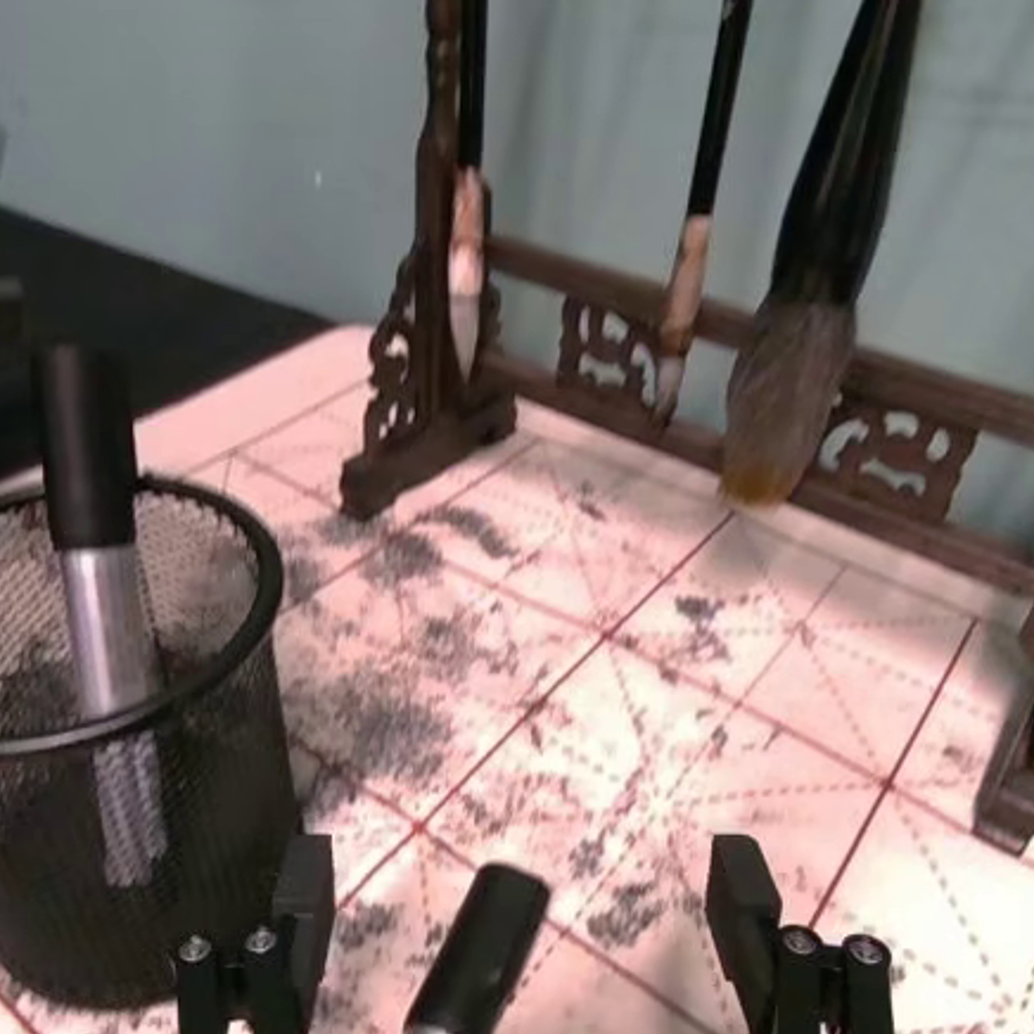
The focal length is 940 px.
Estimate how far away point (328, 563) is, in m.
0.359
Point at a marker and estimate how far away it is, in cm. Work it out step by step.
Pixel: (463, 968)
Edges: (435, 961), (511, 998)
Size in pixels = √((511 - 435)² + (998 - 961)²) = 85 px
True size ≈ 2.0 cm
Distance from the camera = focal length · true size / size in pixels = 940 · 2.0 / 85 = 22.1 cm
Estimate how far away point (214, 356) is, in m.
0.499
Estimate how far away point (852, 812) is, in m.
0.271
